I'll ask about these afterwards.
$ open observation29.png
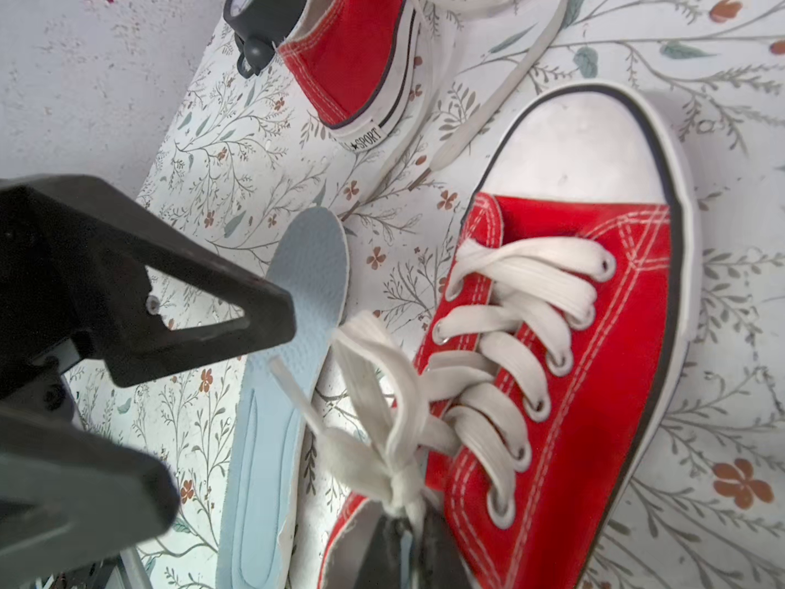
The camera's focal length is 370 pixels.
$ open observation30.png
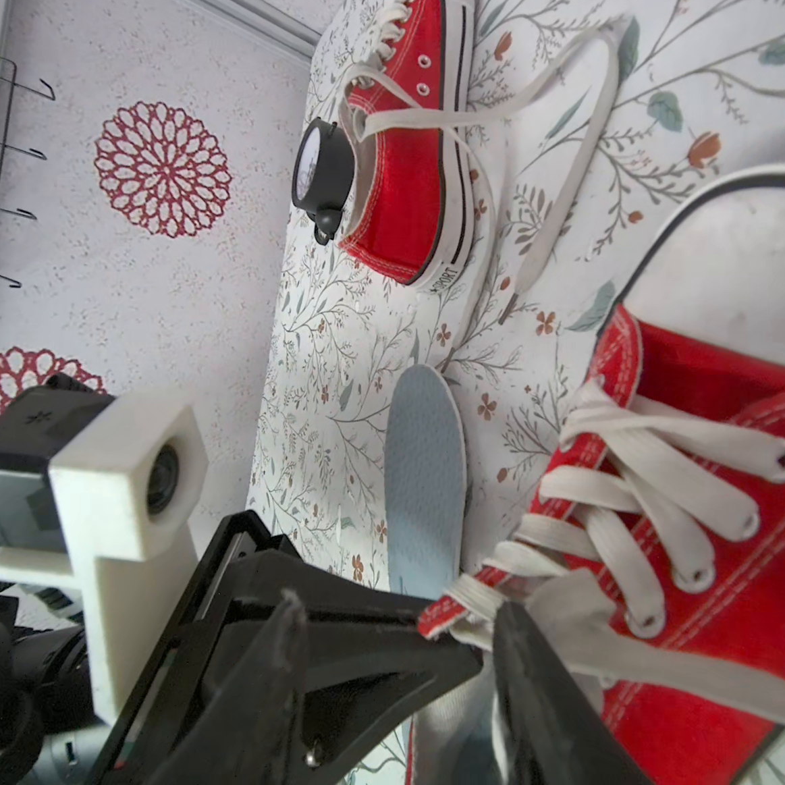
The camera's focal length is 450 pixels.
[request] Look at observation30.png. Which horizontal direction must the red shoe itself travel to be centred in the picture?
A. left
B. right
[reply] A.
